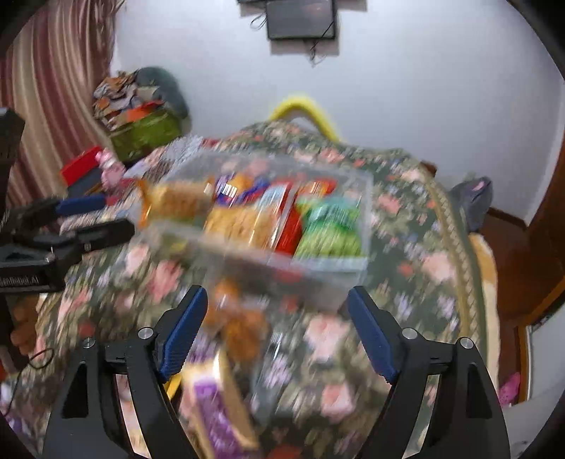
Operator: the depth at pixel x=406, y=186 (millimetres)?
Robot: 389mm
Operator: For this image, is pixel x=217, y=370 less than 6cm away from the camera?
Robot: no
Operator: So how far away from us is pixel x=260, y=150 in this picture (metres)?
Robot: 0.469m
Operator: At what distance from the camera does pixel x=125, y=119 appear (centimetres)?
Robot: 106.6cm
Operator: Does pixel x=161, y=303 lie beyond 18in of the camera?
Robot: no
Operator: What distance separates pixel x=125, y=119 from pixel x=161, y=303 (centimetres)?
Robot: 150.6cm
